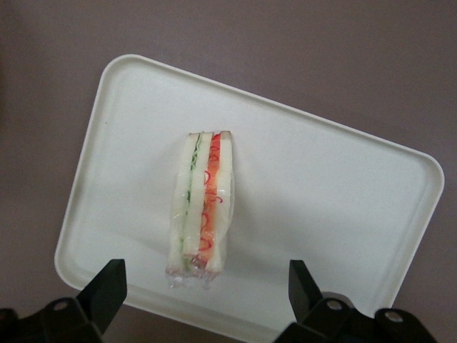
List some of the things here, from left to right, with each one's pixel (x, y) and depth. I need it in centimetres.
wrapped sandwich: [202, 209]; 23.5 cm
white plastic tray: [356, 207]; 30.8 cm

